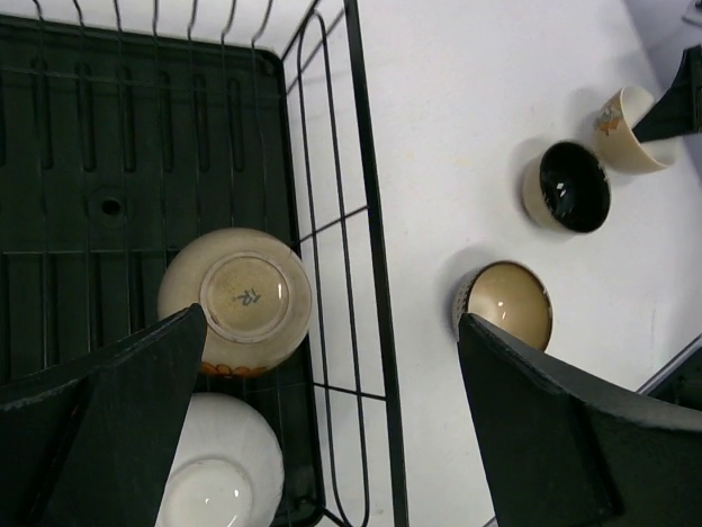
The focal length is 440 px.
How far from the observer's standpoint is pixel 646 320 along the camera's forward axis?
2.003 feet

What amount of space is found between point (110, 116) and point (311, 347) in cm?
26.5

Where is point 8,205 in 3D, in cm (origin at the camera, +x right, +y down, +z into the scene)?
(-25.7, -4.3, 32.5)

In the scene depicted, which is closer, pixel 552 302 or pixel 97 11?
pixel 97 11

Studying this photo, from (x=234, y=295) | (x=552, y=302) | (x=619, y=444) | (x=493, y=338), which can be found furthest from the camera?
(x=552, y=302)

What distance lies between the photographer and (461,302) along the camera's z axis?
0.441 meters

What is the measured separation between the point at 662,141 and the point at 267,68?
52.8 centimetres

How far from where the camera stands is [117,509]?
0.092 m

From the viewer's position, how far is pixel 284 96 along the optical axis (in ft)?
1.371

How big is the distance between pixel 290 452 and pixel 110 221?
0.242 meters

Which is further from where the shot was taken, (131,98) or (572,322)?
(572,322)

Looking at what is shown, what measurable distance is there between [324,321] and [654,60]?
0.703 metres

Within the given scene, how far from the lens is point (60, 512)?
74mm

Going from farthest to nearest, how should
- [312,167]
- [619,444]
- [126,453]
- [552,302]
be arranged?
[552,302] > [312,167] > [126,453] > [619,444]

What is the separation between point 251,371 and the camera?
302 millimetres

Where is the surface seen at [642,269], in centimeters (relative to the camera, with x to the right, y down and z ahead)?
(41.6, 0.9, 62.4)

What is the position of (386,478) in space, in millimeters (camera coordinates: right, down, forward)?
(35, 213, 432)

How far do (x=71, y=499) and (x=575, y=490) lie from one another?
0.088 metres

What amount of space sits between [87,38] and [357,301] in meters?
0.327

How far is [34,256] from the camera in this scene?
32.7 centimetres

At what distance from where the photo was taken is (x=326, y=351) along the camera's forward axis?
42.8 cm

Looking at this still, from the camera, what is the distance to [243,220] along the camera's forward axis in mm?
391

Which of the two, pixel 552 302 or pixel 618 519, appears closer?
pixel 618 519
